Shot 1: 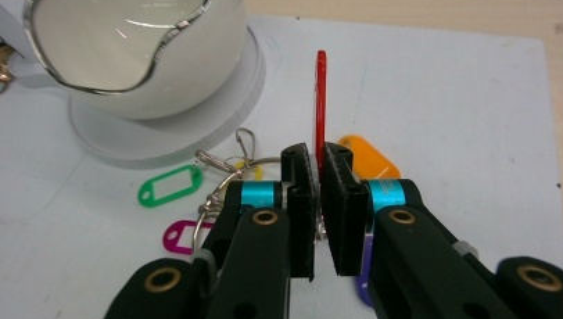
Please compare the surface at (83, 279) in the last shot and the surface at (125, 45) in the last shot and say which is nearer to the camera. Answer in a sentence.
The surface at (83, 279) in the last shot is the nearer one.

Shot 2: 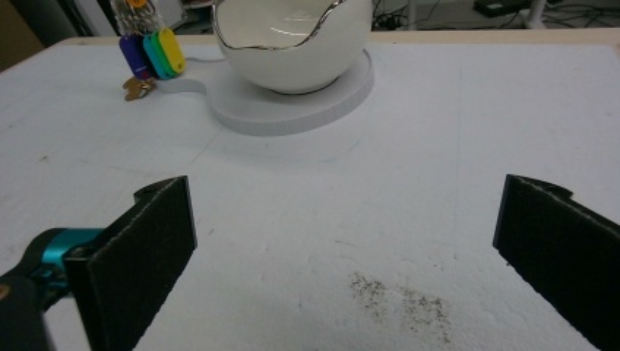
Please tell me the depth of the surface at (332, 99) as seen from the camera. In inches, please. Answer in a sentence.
The depth is 10.8 inches.

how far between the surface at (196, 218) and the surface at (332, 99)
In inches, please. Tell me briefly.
About 5.8 inches apart.

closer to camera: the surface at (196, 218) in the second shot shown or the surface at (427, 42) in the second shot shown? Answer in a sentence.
The surface at (196, 218) in the second shot shown is closest.

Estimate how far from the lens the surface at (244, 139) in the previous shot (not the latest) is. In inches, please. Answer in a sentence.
I'd say 8.8 inches.

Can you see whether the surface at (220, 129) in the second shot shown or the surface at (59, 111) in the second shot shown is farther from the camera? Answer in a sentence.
The farther one is the surface at (59, 111) in the second shot shown.

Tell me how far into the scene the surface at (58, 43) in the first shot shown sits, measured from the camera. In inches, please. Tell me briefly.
Close to 7.7 inches.

